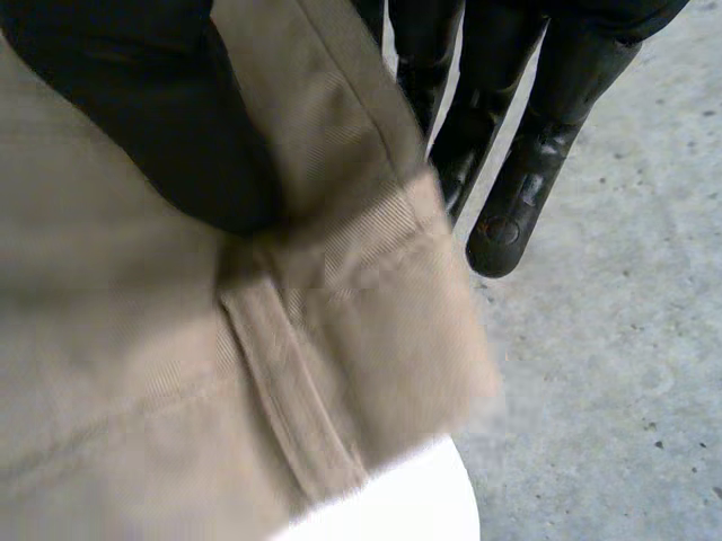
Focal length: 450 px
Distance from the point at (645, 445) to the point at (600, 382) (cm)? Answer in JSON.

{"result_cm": 8.3}

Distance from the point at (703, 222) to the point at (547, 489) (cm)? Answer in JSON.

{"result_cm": 33.6}

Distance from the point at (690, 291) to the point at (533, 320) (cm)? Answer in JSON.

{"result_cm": 15.5}

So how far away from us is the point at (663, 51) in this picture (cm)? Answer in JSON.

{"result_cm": 42.4}

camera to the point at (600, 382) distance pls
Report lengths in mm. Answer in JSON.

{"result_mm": 482}

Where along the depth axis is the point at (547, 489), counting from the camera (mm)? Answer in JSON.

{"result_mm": 514}

